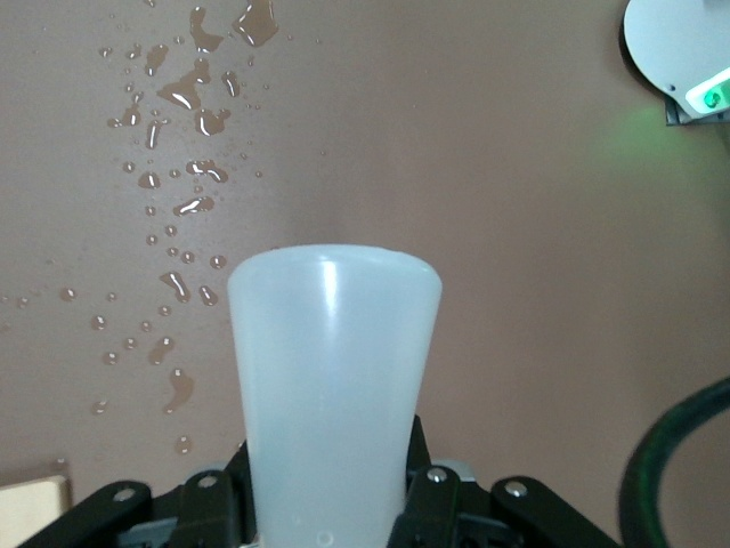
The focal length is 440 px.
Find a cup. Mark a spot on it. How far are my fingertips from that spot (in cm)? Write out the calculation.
Where the fingertips would meet: at (338, 436), depth ≈ 16.4 cm
Cup: at (333, 320), depth ≈ 11.3 cm
Ahead = object depth − fingertip depth = 11.3 − 16.4 = -5.1 cm
Right of the fingertips ≈ 0.2 cm
Down from the fingertips ≈ -4.8 cm
Straight-line distance = √(ahead² + right² + down²) = √((-5.1)² + 0.2² + (-4.8)²) = 7.0 cm
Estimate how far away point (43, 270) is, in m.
0.335
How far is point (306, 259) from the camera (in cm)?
11.6
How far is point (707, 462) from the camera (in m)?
0.433
